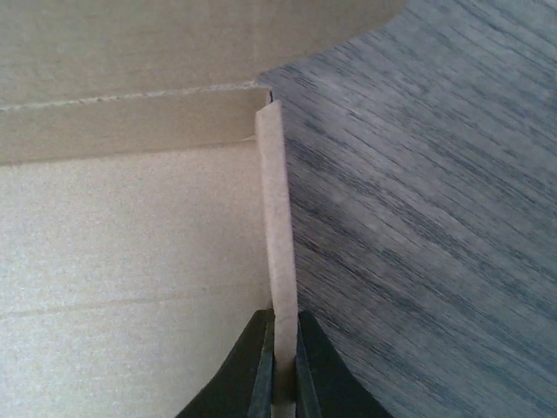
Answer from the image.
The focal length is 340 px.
[request] If this photo were mirrored side-to-side, on which side of centre would the box at (145, 232) be: right or left?
A. left
B. right
[reply] B. right
[request] Is the strip of image to the left of the box at (145, 232) wider than the strip to its right?
A. yes
B. no
[reply] B. no
